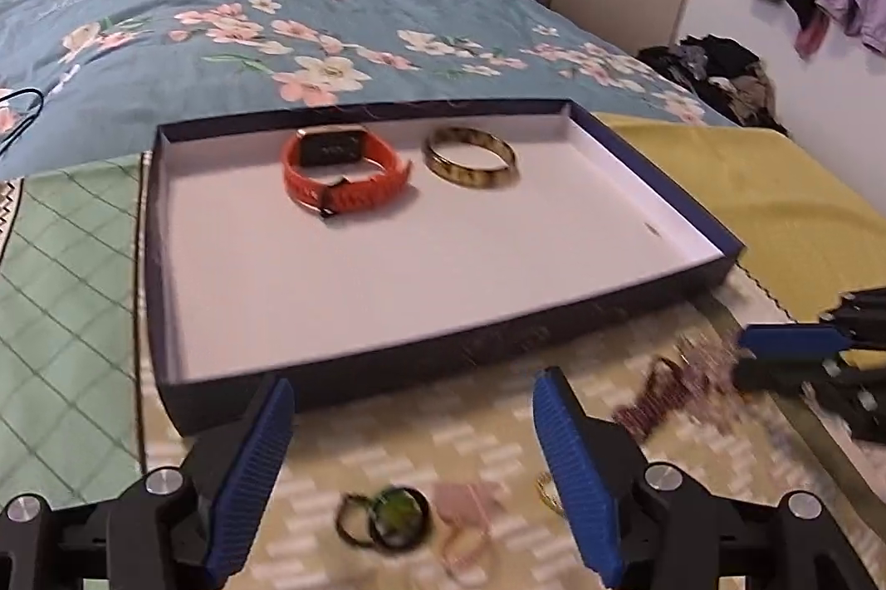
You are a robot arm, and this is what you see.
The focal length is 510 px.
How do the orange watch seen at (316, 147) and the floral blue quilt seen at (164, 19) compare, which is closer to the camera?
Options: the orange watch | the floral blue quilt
the orange watch
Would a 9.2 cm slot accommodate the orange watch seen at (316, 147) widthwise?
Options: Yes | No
Yes
